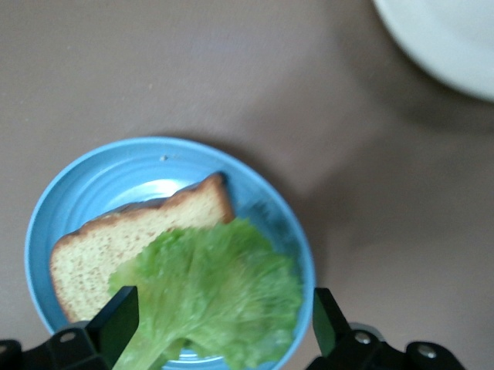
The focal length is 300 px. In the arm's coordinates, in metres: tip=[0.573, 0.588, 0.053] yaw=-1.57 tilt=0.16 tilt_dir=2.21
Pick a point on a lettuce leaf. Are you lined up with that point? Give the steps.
Lettuce leaf: at (209, 300)
Going straight down, the gripper lands at: (234, 279)
Gap right in the image ≈ -0.014 m
Gap up in the image ≈ -0.010 m
Image right, in the arm's axes = (cos(yaw), sin(yaw)) = (cos(-1.57), sin(-1.57)) = (0.001, -1.000)
Image up, in the arm's axes = (-sin(yaw), cos(yaw)) = (1.000, 0.001)
Move = gap right × image right + gap up × image up = -0.014 × (0.001, -1.000) + (-0.010) × (1.000, 0.001) = (-0.010, 0.014) m
Goal = tip + move = (0.573, 0.588) + (-0.010, 0.014) = (0.563, 0.602) m
Distance to move = √((-0.010)² + 0.014²) = 0.017 m
Lined up (within 0.02 m)? 0.017 < 0.02, so yes
